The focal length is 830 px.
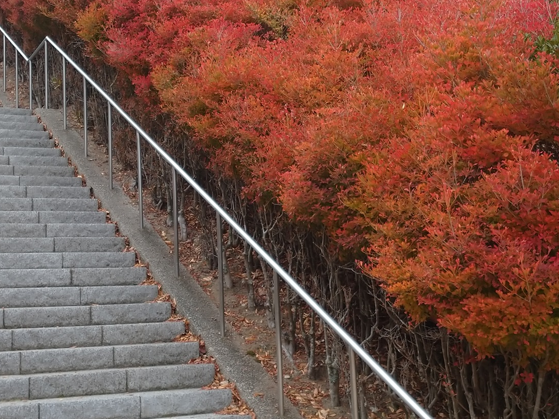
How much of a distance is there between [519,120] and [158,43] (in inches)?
183

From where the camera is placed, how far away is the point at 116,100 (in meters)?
9.41

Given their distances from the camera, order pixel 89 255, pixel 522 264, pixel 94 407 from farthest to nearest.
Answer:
pixel 89 255 > pixel 94 407 > pixel 522 264

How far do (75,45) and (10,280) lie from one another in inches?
223

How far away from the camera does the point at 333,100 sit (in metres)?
5.21

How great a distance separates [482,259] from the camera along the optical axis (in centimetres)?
351

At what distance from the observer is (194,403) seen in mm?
5007

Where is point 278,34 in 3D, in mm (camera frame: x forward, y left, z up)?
(7379, 8, 1575)

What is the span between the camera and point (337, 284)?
201 inches

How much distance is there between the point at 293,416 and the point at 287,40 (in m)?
3.31

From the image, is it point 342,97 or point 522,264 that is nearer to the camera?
point 522,264

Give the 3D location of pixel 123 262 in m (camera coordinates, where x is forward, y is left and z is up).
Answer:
(6.67, 1.25, -0.42)

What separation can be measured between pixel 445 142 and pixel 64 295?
321cm

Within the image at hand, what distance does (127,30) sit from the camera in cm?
838

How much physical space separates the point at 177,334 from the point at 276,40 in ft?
8.93

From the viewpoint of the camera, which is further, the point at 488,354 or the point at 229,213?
the point at 229,213

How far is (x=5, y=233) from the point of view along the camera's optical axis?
676 centimetres

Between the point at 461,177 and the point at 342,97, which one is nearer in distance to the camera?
the point at 461,177

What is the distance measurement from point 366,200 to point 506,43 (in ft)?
3.81

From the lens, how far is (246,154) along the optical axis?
5.73m

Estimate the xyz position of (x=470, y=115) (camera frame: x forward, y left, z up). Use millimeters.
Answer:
(3939, -917, 454)

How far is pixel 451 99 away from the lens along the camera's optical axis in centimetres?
399

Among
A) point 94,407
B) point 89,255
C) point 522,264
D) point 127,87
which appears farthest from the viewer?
point 127,87
